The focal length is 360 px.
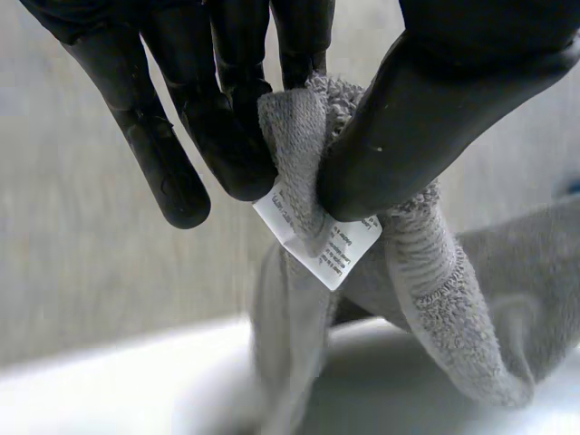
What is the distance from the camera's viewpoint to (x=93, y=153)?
489 millimetres

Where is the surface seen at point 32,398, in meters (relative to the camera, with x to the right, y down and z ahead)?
(-0.299, 0.206, 0.408)

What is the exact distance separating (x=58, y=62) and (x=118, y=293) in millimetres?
323

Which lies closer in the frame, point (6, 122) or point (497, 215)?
point (6, 122)

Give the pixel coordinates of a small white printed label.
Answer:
[334, 260]

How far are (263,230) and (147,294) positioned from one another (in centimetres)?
21.8

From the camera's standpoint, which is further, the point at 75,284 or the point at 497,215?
the point at 497,215

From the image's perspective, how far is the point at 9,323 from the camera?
0.459 m

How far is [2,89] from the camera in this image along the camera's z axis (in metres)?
0.433

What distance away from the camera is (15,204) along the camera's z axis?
451 millimetres

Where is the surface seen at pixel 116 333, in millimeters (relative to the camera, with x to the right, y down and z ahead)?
(-260, 168, 527)

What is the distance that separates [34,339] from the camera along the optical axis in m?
0.475

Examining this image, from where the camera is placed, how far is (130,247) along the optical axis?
52.6cm

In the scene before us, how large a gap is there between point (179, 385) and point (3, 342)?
0.243 metres

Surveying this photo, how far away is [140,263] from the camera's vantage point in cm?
53.6

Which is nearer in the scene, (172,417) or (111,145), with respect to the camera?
(172,417)

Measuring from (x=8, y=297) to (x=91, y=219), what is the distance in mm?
138

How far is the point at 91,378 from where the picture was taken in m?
0.448
